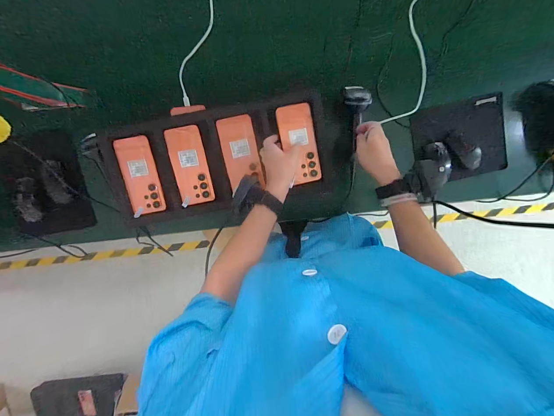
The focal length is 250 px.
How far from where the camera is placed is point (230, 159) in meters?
0.556

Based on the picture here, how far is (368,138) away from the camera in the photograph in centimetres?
50.5

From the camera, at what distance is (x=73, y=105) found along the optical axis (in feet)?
1.851

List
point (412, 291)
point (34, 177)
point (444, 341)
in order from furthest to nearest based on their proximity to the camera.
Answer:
point (34, 177) → point (412, 291) → point (444, 341)

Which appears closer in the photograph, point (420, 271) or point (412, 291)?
point (412, 291)

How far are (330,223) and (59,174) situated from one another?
0.691 meters

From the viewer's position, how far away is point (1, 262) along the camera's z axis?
138.0 centimetres

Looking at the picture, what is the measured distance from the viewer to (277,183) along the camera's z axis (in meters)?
0.469

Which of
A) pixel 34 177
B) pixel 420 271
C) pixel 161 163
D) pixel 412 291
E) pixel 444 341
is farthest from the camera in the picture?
pixel 34 177

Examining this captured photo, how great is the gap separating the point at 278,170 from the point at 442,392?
38.1 cm

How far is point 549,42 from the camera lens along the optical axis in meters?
0.602

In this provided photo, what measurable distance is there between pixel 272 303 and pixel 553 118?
0.811m

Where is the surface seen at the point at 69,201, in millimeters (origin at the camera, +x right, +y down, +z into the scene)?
(-536, -18, 644)

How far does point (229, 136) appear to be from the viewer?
0.547 metres

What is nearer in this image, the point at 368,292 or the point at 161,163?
the point at 368,292

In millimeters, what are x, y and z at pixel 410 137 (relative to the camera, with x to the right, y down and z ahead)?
(340, -179, 634)

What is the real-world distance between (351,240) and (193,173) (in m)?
0.373

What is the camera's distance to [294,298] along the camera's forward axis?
11.85 inches

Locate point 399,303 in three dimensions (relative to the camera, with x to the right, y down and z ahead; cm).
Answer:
(13.4, 10.4, 27.3)

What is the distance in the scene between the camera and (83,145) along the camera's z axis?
57.0cm

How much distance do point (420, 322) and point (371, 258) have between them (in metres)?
0.137

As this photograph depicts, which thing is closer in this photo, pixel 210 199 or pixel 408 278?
pixel 408 278

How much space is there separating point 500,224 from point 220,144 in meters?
0.492
